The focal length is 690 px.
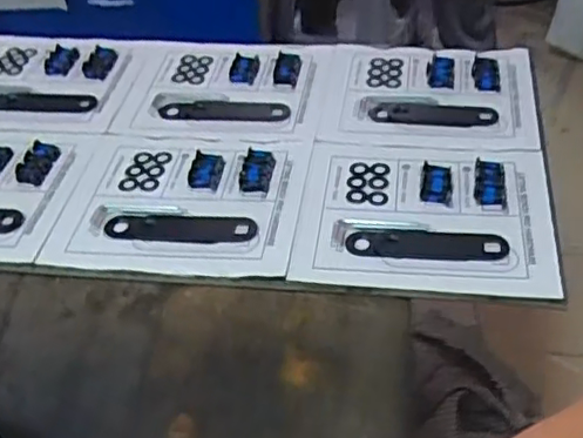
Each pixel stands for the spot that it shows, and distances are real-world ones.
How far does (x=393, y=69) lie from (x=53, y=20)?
4.305 feet

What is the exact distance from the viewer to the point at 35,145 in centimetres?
74.1

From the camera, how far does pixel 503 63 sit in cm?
79.6

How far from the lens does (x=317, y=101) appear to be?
0.79 meters

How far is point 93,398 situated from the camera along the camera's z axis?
525 millimetres

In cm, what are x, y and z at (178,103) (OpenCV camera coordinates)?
(-12.4, -12.6, 78.8)

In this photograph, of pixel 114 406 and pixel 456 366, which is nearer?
pixel 114 406

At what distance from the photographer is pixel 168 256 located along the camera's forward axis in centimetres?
61.6

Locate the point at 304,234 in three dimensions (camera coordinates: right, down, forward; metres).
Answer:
(0.012, 0.014, 0.623)

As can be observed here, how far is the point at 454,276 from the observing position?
57.4 centimetres

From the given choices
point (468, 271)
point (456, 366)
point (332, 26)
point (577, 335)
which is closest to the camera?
point (468, 271)

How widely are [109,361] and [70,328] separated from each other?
0.158ft

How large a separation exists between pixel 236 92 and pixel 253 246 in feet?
0.82

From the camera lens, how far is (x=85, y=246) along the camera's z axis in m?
0.64

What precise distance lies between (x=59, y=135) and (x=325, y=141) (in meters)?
0.29

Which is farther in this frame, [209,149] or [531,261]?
[209,149]

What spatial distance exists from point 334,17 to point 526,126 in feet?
5.45

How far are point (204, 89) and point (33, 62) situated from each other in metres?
0.23

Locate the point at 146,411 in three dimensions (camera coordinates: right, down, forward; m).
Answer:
(-0.109, 0.144, 0.517)

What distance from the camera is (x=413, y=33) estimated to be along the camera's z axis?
238.5 centimetres

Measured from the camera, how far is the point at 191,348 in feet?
1.83

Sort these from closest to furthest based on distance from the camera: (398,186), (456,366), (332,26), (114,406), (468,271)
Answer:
(114,406) → (468,271) → (398,186) → (456,366) → (332,26)

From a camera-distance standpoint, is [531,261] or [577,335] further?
[577,335]
